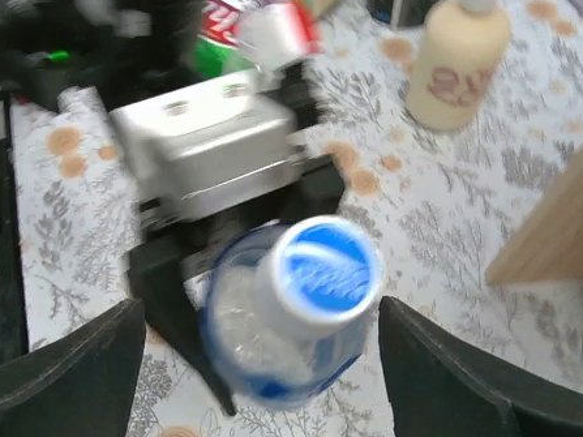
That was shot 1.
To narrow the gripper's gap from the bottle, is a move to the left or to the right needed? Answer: Right
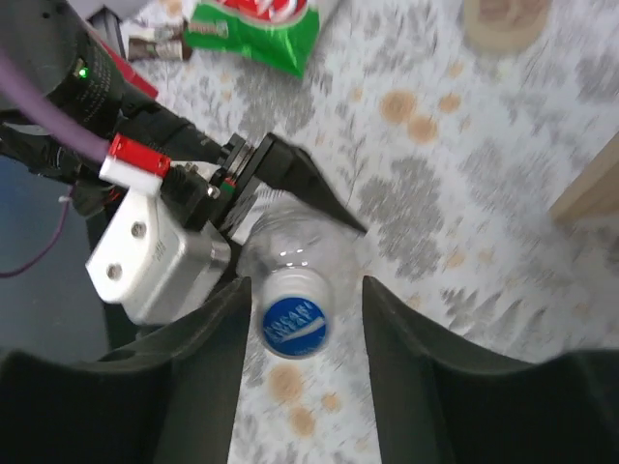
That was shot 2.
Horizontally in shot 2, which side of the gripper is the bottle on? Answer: Right
